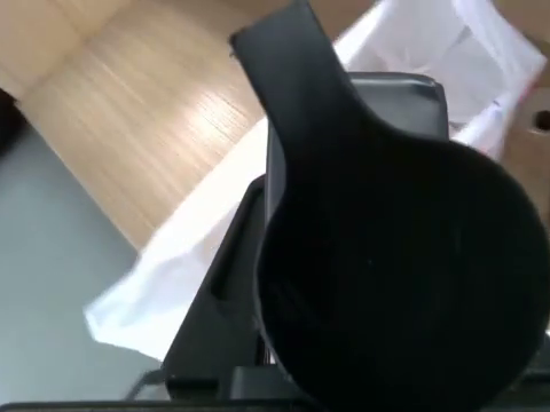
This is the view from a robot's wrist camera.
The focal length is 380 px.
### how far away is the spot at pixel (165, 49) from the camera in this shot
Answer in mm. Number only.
561

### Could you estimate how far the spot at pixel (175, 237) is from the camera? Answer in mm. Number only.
269

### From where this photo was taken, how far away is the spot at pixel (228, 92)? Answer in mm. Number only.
491

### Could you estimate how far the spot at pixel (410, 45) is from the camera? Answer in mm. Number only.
309

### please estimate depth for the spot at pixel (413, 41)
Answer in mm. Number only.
308

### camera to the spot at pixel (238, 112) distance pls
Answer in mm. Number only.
472

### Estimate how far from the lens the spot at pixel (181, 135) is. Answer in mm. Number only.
479

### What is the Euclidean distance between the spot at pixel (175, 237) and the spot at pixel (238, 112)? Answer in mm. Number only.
247

